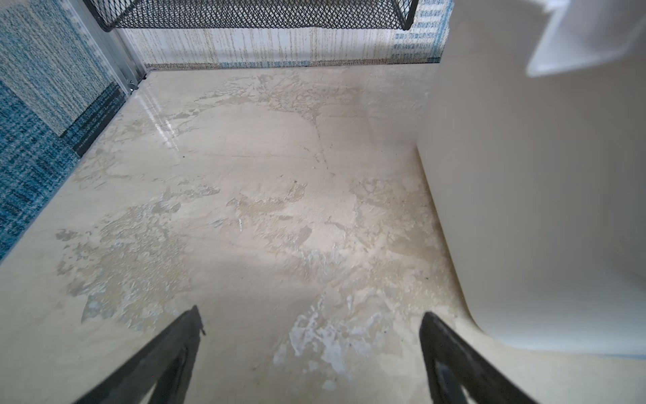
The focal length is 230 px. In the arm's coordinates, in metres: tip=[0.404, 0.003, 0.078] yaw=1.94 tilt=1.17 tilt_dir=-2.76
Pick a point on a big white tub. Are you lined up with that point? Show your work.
Big white tub: at (525, 209)
Going straight down, the gripper lands at: (311, 350)
Gap right in the image ≈ 0.101 m
Gap up in the image ≈ 0.040 m
Image right, in the arm's axes = (cos(yaw), sin(yaw)) = (cos(1.94), sin(1.94)) = (-0.361, 0.933)
Image up, in the arm's axes = (-sin(yaw), cos(yaw)) = (-0.933, -0.361)
Move = gap right * image right + gap up * image up = 0.101 * (-0.361, 0.933) + 0.040 * (-0.933, -0.361) = (-0.074, 0.080) m
Target = tip + move = (0.404, 0.003) + (-0.074, 0.080) = (0.330, 0.083) m
Length of the move = sqrt((-0.074)^2 + 0.080^2) = 0.109 m
Lined up (within 0.02 m)? 0.109 >= 0.02, so no
